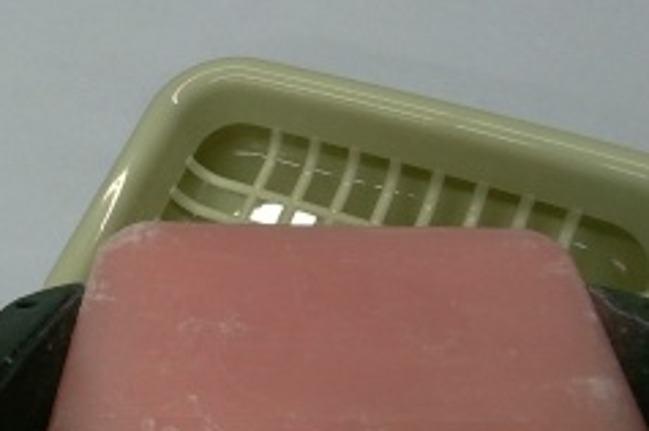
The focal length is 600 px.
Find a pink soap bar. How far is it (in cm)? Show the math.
Pixel: (347, 426)
Edges: (57, 407), (640, 416)
Size in the image = √((640 - 57)² + (416 - 407)²) = 583 px
Physical size ≈ 7.2 cm
Depth = focal length × physical size / size in the image = 600 × 7.2 / 583 = 7.4 cm
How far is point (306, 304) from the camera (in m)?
0.080
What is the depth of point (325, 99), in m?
0.130
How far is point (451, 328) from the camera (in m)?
0.078
